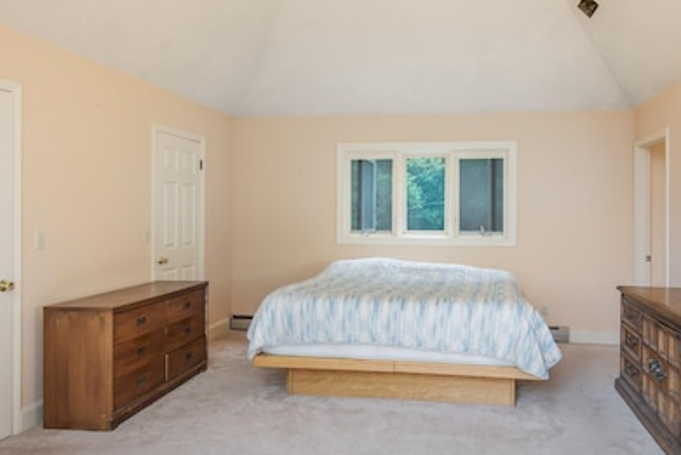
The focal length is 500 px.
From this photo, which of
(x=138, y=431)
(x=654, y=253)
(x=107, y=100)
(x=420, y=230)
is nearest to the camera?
(x=138, y=431)

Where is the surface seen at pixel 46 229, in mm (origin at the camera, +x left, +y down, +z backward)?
(1815, 7, -3367)

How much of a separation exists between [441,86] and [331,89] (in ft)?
3.80

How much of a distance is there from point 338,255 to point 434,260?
1.08m

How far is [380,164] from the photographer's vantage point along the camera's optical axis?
5.67 meters

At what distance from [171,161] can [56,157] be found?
131cm

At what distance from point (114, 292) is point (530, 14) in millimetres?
3982

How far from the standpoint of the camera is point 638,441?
2701mm

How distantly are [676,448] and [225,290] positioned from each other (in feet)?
14.9

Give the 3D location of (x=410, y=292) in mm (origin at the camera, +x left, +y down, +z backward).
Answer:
(-537, 482, -3720)

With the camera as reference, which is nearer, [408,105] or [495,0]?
[495,0]

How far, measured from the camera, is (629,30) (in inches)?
138

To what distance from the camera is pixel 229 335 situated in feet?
18.4

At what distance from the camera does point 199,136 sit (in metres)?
5.14

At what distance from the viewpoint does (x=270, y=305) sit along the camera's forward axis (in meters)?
3.67

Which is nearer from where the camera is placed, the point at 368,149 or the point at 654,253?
the point at 654,253

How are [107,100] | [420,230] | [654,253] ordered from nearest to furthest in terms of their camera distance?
[107,100] < [654,253] < [420,230]

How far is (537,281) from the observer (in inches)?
201

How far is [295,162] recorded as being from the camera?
580 cm

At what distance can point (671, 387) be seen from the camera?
254cm

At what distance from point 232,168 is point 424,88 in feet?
7.85

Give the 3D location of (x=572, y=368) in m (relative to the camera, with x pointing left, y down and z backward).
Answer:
(-1.98, 1.20, -4.07)
